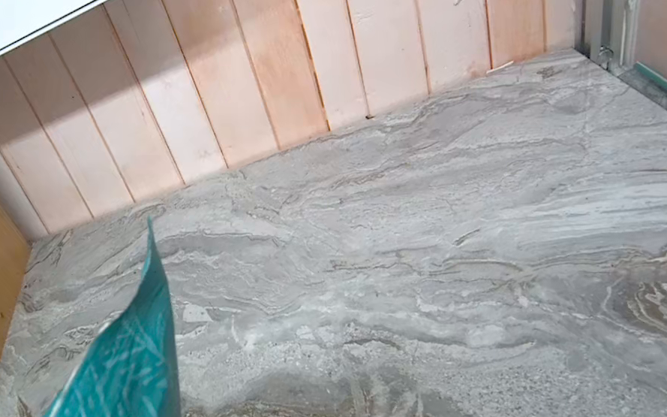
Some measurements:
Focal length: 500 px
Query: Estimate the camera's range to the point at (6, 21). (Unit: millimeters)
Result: Looks like 366 millimeters.
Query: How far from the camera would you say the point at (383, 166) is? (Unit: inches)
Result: Looks like 22.2 inches.
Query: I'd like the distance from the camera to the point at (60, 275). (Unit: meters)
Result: The camera is 0.556 meters from the point at (60, 275).
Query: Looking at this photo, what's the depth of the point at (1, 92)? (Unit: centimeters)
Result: It's 53.7 centimeters away.
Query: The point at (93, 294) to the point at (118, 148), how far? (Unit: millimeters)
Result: Roughly 187 millimeters in a straight line.
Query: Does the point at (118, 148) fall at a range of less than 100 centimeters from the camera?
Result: yes
